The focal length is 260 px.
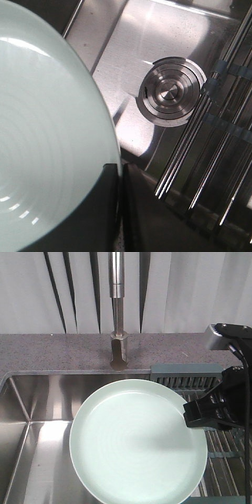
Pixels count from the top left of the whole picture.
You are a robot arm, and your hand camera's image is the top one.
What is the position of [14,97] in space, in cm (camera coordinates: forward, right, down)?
(14.5, -6.2, -1.6)

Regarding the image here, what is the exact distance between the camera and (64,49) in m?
0.127

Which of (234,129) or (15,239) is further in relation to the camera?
(234,129)

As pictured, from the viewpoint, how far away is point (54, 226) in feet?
0.451

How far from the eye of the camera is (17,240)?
0.144 meters

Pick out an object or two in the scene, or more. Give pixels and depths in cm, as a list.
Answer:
- drain (170,93): 50.5 cm

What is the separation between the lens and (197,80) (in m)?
0.495

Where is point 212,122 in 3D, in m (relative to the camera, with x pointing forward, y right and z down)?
(0.372, 0.123, -0.006)

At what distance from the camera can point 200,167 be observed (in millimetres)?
448

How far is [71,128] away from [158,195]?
0.205 meters

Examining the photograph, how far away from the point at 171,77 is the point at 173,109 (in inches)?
2.51

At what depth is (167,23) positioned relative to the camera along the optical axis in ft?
1.708

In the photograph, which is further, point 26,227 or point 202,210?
point 202,210

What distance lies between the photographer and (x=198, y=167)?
0.449 m

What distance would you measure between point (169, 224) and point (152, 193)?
19mm

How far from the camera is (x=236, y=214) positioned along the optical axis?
1.406 feet

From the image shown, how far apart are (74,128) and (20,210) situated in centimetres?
5.6

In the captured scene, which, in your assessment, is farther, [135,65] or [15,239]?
[135,65]
